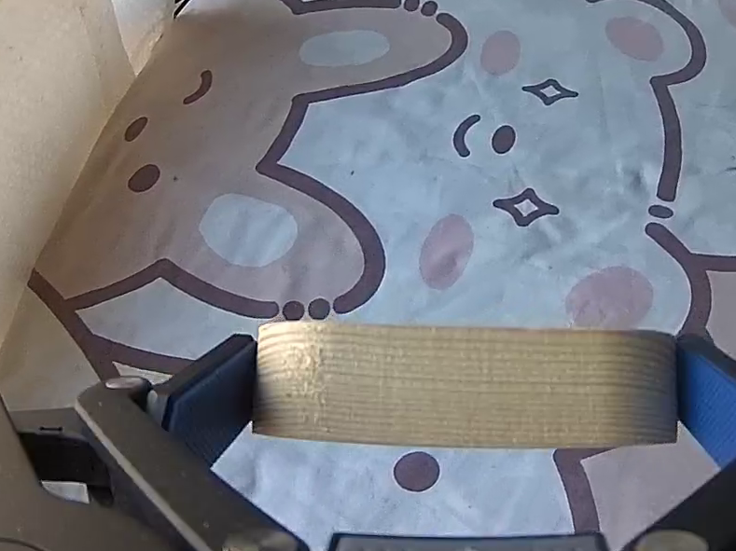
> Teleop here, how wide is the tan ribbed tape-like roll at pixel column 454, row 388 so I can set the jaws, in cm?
about 2.1 centimetres
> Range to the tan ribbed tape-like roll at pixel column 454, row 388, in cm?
about 11.7 centimetres
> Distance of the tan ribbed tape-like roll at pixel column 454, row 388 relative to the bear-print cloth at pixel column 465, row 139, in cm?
about 33.0 centimetres
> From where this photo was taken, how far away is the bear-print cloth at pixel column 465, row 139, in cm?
about 44.1 centimetres
